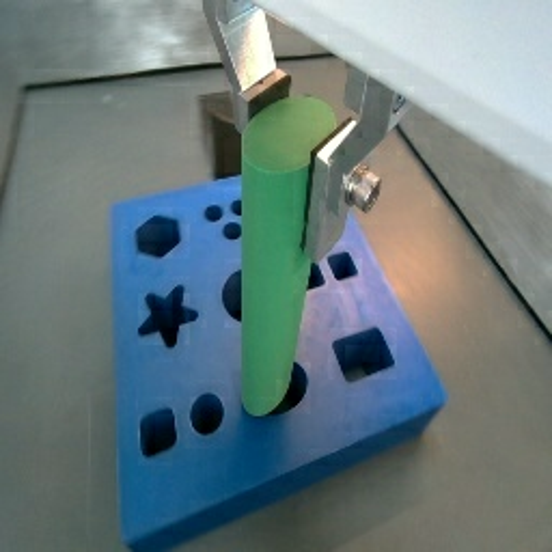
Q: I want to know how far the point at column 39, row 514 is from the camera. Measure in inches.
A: 9 in.
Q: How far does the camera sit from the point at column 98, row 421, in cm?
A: 27 cm.
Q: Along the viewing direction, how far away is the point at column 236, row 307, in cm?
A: 32 cm.
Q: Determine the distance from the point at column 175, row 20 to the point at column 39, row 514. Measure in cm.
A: 54 cm.
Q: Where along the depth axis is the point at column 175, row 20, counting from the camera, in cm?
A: 55 cm.
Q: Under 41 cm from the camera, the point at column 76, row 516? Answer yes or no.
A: Yes.
